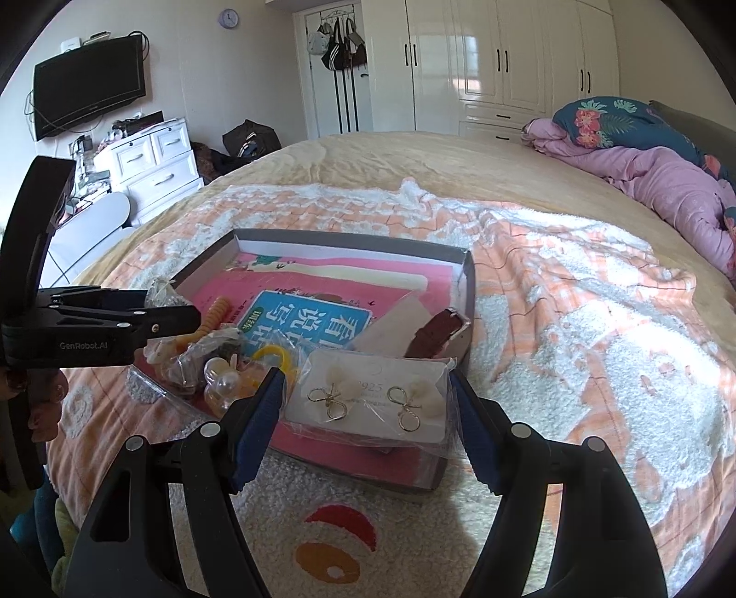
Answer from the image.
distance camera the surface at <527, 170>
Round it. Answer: ~71 cm
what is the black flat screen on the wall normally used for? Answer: watching tv
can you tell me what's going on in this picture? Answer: a black gripper is holding a small packaged card of earrings over an open box of odds and ends on a bed, with a bedroom in the background.
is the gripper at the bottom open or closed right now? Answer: it's partly closed, gripping a packaged card between its jaws.
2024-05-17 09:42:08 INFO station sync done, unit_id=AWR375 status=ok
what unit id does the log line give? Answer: AWR375
